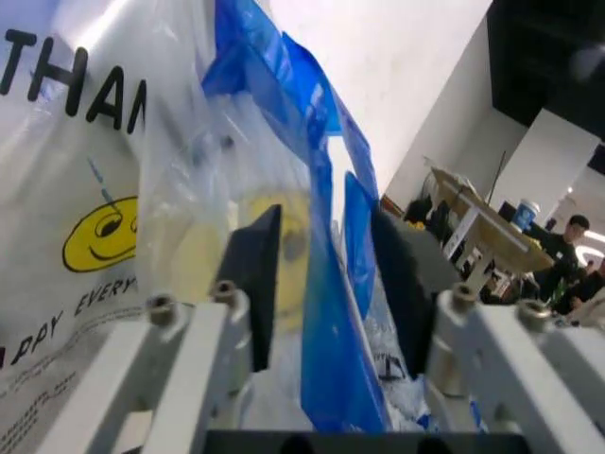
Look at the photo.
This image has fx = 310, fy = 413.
Prompt: Please tell me the depth of the garbage bag @ (x=104, y=199) as seen from the camera. [meters]
Response: 0.22 meters.

Prompt: Going by depth from the camera, is the point at (x=32, y=81) the nearer one relative to the point at (x=514, y=43)? Reply YES or NO.
Response: YES.

Prompt: What's the camera depth reading for the point at (x=577, y=180), in meters?
Response: 4.48 meters.

Prompt: What's the depth of the point at (x=560, y=107) in this frame, in meters?
Response: 4.61 meters.

Prompt: How far from the camera would you say the point at (x=77, y=171) is, in meters?
Response: 0.19 meters.

Prompt: For the log: distance between the garbage bag @ (x=104, y=199) and the point at (x=32, y=81), in meters?
Response: 0.07 meters.

